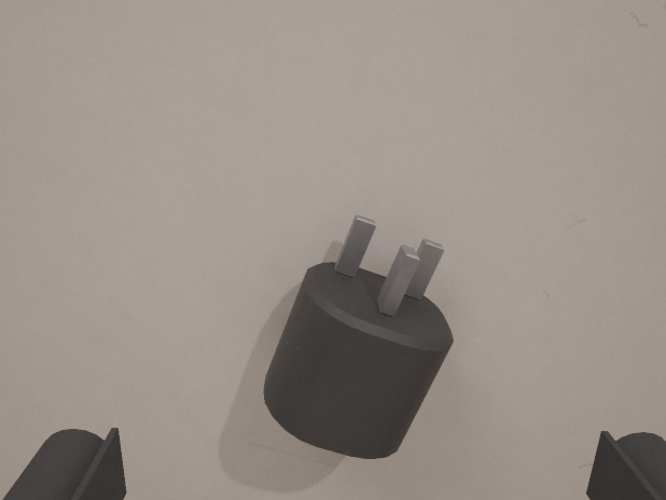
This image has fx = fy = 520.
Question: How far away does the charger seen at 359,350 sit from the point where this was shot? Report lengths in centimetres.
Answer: 13.2 centimetres

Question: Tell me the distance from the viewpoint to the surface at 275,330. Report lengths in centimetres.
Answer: 17.6 centimetres

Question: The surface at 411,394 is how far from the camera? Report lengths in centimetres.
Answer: 14.0 centimetres

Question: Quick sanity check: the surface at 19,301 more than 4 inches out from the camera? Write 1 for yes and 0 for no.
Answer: 1

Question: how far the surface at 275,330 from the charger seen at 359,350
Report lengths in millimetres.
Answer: 52 millimetres

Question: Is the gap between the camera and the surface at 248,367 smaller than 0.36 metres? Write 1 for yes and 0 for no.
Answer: 1

